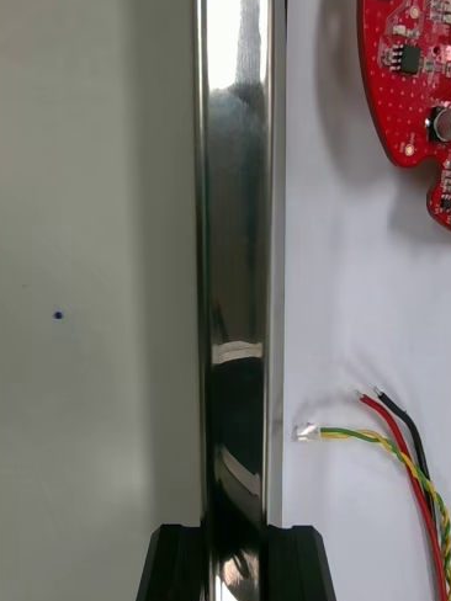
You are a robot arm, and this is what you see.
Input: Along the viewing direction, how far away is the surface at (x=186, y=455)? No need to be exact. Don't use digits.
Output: One hundred thirty-seven millimetres
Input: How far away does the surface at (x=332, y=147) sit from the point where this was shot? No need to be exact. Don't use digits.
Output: One hundred thirty millimetres
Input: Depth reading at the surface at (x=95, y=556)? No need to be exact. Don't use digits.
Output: One hundred thirty-nine millimetres
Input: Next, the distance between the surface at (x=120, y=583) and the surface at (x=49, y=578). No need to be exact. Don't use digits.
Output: Twenty millimetres
